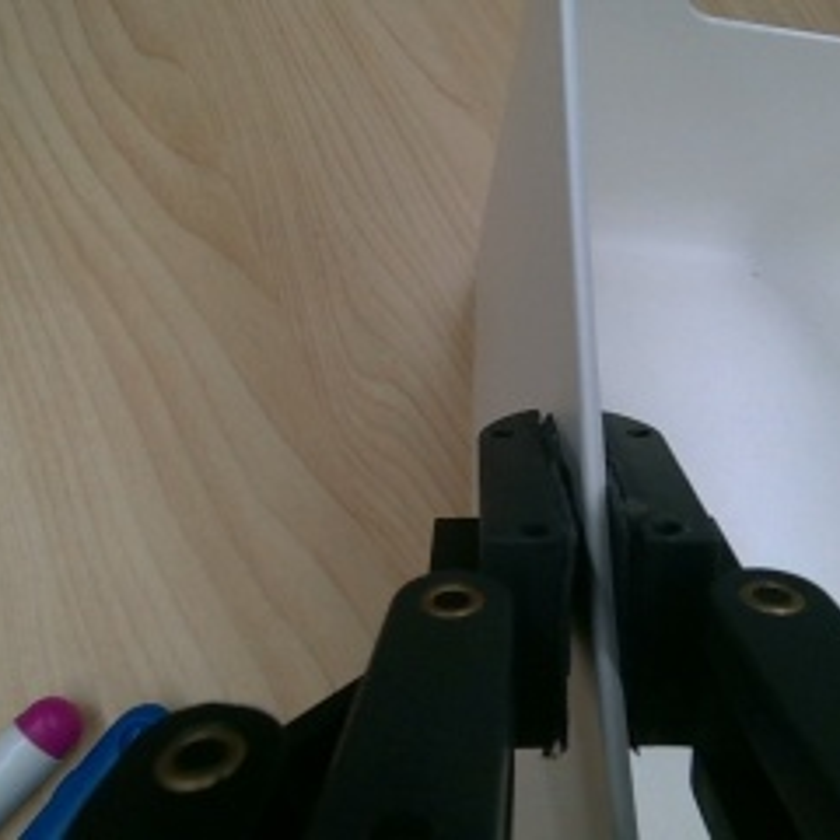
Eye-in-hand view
Measured across, the magenta cap comes to 1.4 cm.
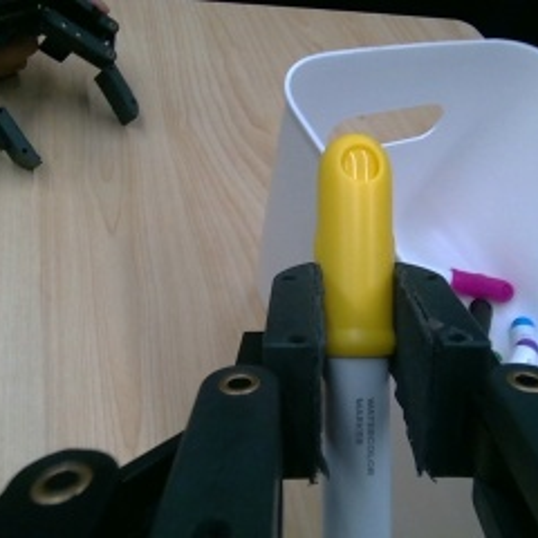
Measured across, the yellow-capped marker @ (353, 198) comes to 1.8 cm.
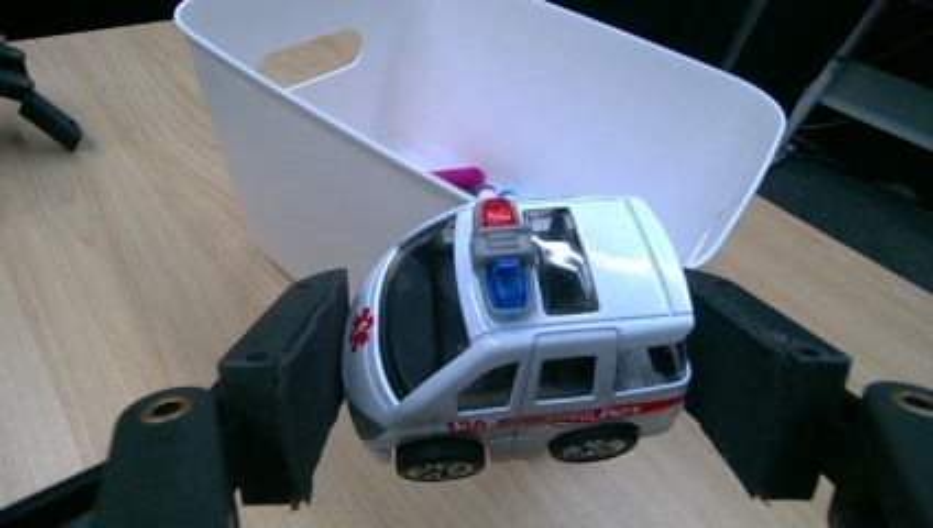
Measured across, the toy car comes to 6.0 cm.
